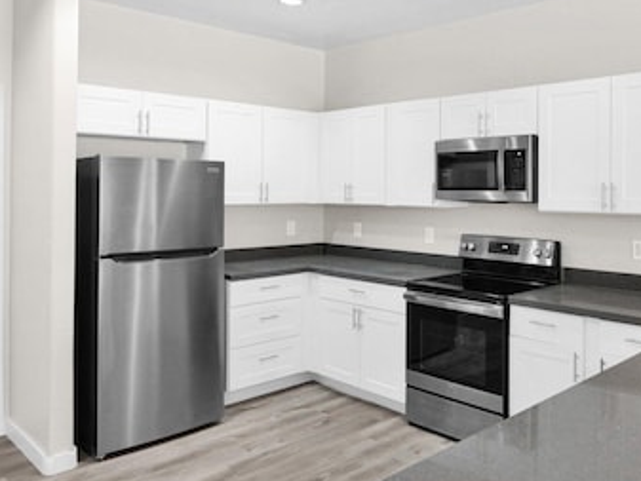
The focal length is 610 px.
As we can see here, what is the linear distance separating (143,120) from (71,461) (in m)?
1.96

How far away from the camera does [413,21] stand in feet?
13.8

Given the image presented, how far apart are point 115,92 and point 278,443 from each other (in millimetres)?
2292

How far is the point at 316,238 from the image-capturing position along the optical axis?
5.33 metres

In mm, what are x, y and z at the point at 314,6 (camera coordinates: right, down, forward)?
(-31, -1526, 3958)

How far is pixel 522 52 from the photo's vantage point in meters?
3.74

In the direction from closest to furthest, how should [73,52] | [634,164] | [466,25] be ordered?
[634,164], [73,52], [466,25]

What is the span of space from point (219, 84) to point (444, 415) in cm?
285

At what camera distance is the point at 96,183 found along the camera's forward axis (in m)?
3.51

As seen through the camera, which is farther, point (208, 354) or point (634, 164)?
point (208, 354)

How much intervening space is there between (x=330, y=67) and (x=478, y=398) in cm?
310

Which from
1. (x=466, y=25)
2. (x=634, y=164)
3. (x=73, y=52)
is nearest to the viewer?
(x=634, y=164)

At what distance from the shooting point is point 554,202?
10.7ft

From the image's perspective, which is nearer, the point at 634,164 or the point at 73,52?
the point at 634,164

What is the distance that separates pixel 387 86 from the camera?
15.4 ft

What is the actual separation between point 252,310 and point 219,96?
162cm

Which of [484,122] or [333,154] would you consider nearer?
[484,122]

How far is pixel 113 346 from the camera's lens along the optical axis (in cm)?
360

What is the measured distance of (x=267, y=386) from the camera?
4.51m

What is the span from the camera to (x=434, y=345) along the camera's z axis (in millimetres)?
3636

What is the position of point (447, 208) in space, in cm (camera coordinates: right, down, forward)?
(91, -23, 427)

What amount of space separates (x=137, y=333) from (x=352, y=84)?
2.55m

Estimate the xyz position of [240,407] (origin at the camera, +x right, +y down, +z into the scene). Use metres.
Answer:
(-0.50, 1.09, 4.31)
